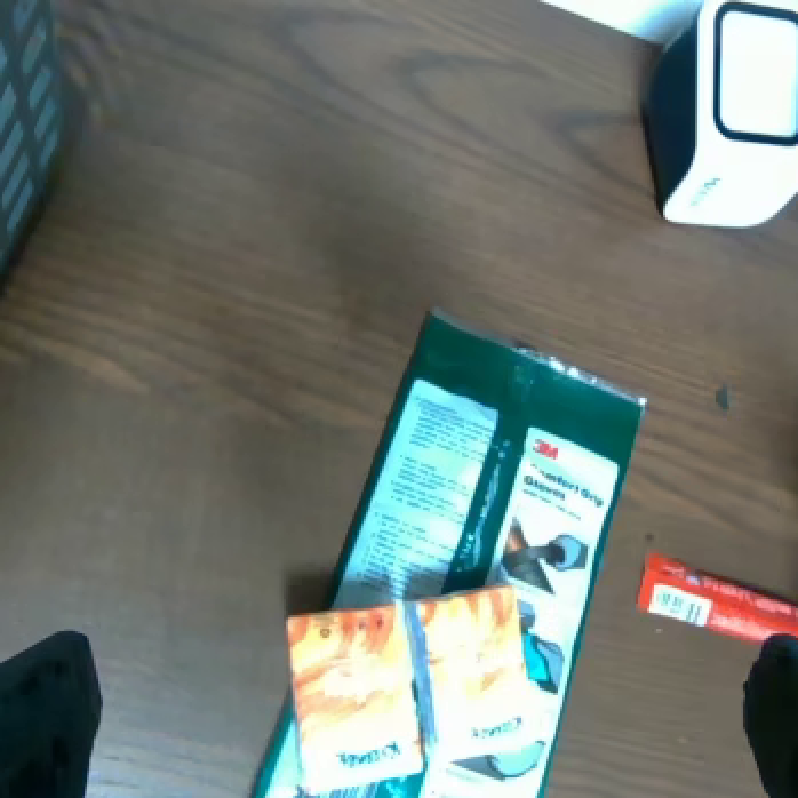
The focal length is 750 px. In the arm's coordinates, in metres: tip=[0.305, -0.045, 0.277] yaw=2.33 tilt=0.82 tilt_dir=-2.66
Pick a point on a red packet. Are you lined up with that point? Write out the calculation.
Red packet: at (689, 595)
Spot straight below the gripper: (244, 662)
Offset right in the image ≈ 0.248 m
Offset up in the image ≈ 0.039 m
Image right, in the arm's axes = (cos(yaw), sin(yaw)) = (cos(2.33), sin(2.33)) = (-0.688, 0.725)
Image up, in the arm's axes = (-sin(yaw), cos(yaw)) = (-0.725, -0.688)
Move = offset right × image right + offset up × image up = 0.248 × (-0.688, 0.725) + 0.039 × (-0.725, -0.688) = (-0.199, 0.153) m
New position = tip + move = (0.305, -0.045) + (-0.199, 0.153) = (0.106, 0.108) m
Length of the move = √((-0.199)² + 0.153²) = 0.251 m
Lined up (within 0.02 m)? 0.251 ≥ 0.02, so no
